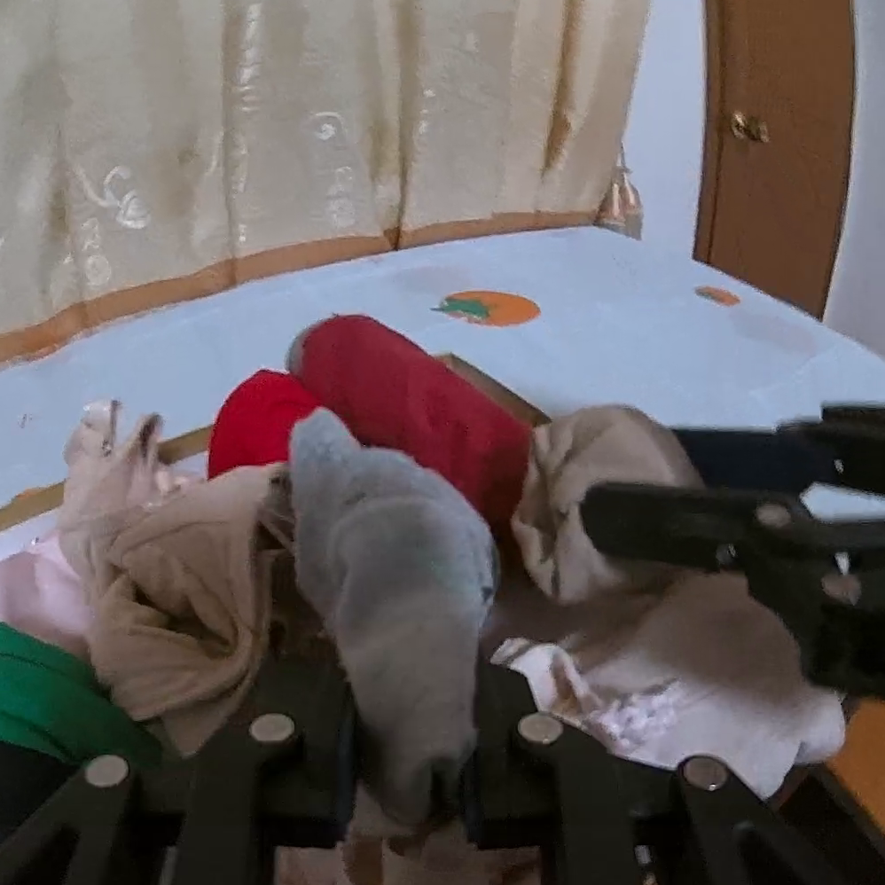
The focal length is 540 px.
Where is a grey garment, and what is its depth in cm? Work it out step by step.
Pixel: (395, 556)
Endpoints: (328, 630), (495, 576)
Size in the image = sqrt((495 - 328)^2 + (630 - 576)^2) = 176 px
True size ≈ 3.3 cm
Distance = focal length * true size / size in the image = 540 * 3.3 / 176 = 10.1 cm
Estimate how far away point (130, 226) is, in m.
0.424
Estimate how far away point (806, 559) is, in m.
0.078
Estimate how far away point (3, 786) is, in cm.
8.9
